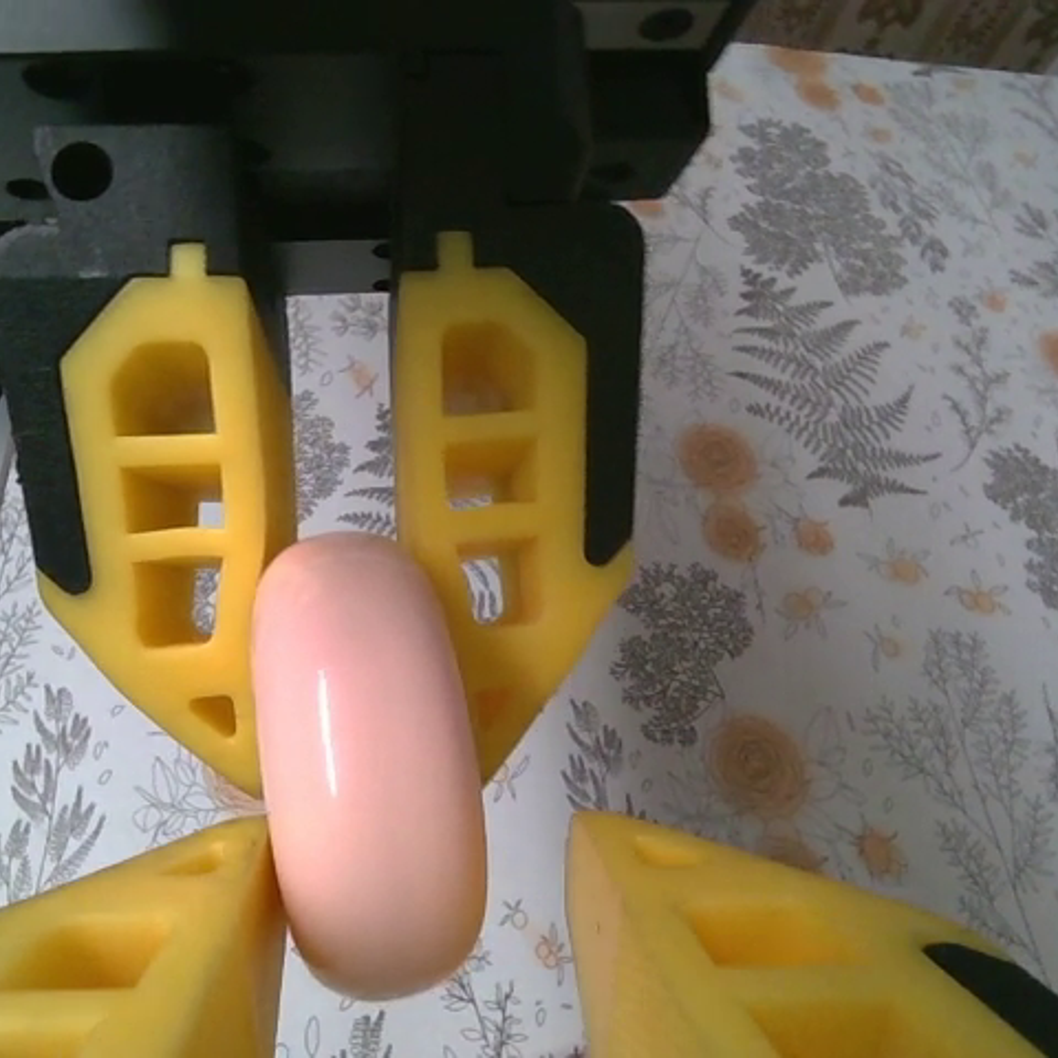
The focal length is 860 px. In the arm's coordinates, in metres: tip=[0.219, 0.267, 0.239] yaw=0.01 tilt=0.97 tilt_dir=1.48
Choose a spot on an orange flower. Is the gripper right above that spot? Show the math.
Orange flower: at (754, 759)
Going straight down, the gripper lands at: (431, 856)
Gap right in the image: about 0.165 m
Gap up in the image: about 0.073 m
Image right, in the arm's axes = (cos(yaw), sin(yaw)) = (cos(0.01), sin(0.01)) = (1.000, 0.010)
Image up, in the arm's axes = (-sin(yaw), cos(yaw)) = (-0.010, 1.000)
Move = gap right * image right + gap up * image up = 0.165 * (1.000, 0.010) + 0.073 * (-0.010, 1.000) = (0.164, 0.075) m
Target = tip + move = (0.219, 0.267) + (0.164, 0.075) = (0.383, 0.342) m
Length of the move = sqrt(0.164^2 + 0.075^2) = 0.180 m
Lined up (within 0.02 m)? 0.180 >= 0.02, so no
